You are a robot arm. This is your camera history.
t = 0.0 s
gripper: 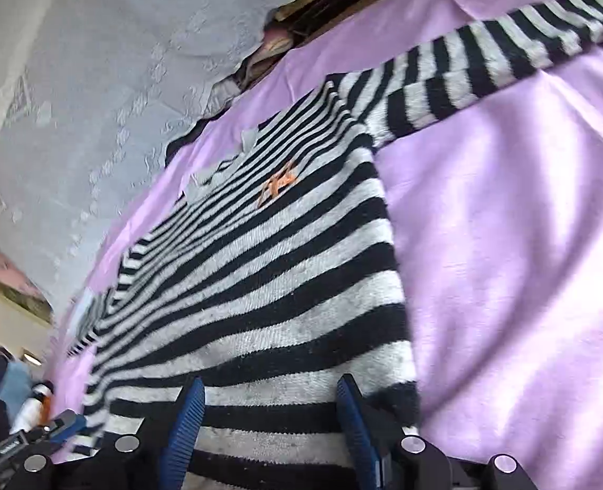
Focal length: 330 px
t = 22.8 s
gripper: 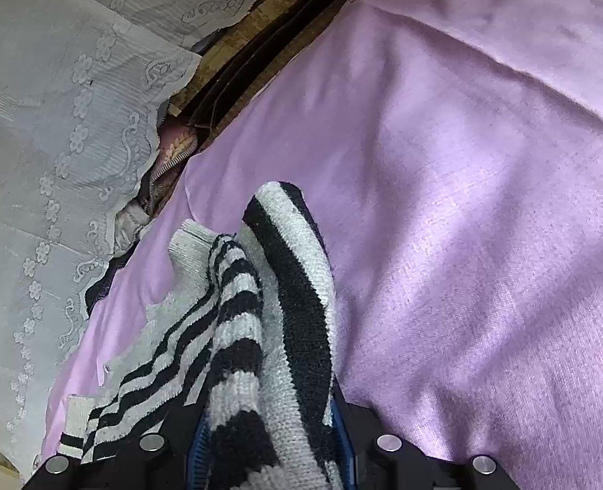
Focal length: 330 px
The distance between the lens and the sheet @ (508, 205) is 3.6 inches.
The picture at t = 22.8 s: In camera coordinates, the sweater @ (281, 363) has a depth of 3.6 inches.
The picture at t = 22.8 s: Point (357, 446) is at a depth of 2.8 inches.
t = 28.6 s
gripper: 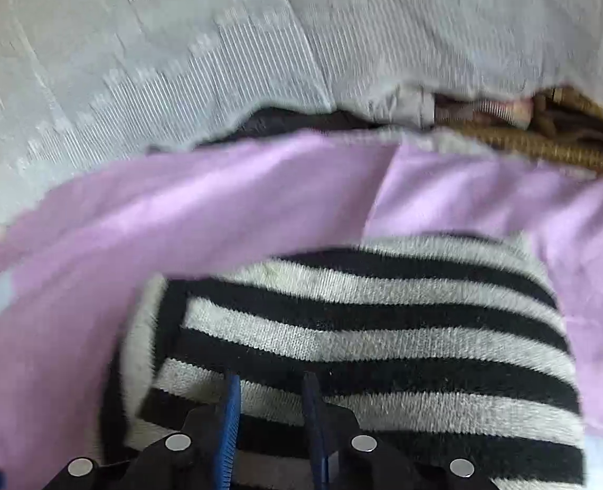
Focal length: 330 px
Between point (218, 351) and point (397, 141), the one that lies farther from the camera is point (397, 141).
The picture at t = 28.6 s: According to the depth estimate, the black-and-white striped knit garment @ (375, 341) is 4.8 inches from the camera.
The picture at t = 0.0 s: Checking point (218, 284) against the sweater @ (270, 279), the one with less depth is the sweater @ (270, 279).
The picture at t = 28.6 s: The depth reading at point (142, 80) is 18.3 inches.
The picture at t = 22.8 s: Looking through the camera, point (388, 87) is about 6.9 inches away.
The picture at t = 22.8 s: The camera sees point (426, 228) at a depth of 4.4 inches.
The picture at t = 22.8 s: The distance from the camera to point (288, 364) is 3.6 inches.
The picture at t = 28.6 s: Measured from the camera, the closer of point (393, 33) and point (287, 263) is point (287, 263).
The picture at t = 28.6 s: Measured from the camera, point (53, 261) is 11.1 inches away.
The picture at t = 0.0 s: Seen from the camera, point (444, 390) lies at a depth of 3.7 inches.
